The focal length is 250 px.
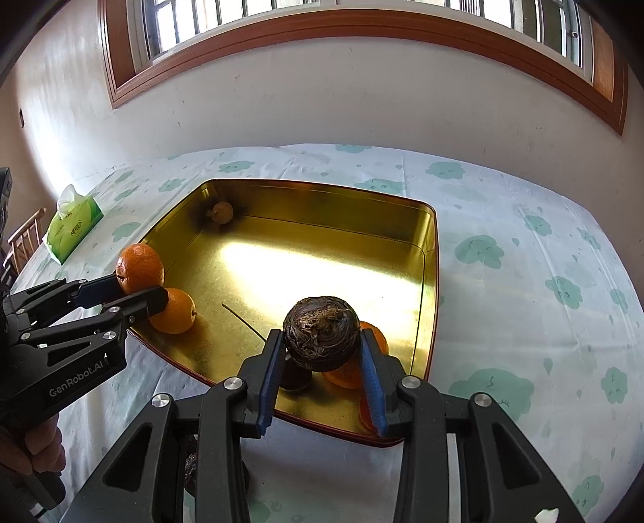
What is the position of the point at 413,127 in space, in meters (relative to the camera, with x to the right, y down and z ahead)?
(0.195, -0.304, 0.427)

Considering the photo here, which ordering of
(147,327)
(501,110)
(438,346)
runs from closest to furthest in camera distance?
(438,346), (147,327), (501,110)

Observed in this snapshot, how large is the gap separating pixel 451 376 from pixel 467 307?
62 mm

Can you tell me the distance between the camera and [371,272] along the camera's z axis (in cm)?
20.3

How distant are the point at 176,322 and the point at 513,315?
26.9cm

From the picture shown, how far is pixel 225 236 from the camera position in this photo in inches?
9.76

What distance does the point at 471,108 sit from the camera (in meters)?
0.35

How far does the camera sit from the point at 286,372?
5.20 inches

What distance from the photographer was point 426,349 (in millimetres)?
112

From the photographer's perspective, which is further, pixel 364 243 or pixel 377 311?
pixel 364 243

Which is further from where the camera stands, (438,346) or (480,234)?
(480,234)

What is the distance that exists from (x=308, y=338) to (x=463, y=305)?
138mm

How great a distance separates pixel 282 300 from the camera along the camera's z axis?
0.19m

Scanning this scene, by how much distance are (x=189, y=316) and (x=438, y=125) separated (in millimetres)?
539

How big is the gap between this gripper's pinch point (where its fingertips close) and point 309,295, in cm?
6.6

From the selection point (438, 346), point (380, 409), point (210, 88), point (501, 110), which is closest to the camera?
point (380, 409)

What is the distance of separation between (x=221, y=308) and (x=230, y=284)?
2.5 centimetres

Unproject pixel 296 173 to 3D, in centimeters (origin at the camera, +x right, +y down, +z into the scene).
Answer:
(-3.5, -14.3, 33.3)

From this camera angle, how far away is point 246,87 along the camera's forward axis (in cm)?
43.9

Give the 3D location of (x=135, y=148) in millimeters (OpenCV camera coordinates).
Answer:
(-673, -453, 626)

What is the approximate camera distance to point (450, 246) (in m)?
0.22

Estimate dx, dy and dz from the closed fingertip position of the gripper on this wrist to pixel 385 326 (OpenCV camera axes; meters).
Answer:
(0.045, 0.002, 0.040)

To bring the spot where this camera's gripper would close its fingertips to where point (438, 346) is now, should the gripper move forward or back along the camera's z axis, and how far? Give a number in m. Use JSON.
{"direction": "forward", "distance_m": 0.025}

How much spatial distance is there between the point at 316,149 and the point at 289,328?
36.1 centimetres

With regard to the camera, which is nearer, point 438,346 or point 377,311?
point 438,346

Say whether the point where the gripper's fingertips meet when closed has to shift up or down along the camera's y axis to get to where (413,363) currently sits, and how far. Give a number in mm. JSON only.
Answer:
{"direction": "down", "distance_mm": 22}

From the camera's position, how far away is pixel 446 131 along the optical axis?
1.335 feet
